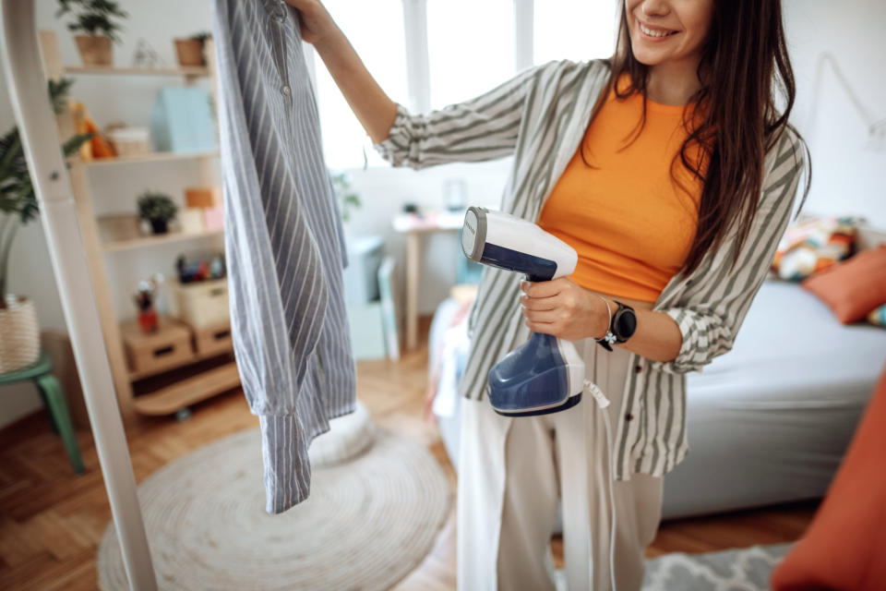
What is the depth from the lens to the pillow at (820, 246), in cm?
231.2
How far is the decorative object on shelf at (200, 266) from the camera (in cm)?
248.0
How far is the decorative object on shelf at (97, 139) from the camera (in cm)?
207.0
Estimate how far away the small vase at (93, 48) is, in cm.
202.1
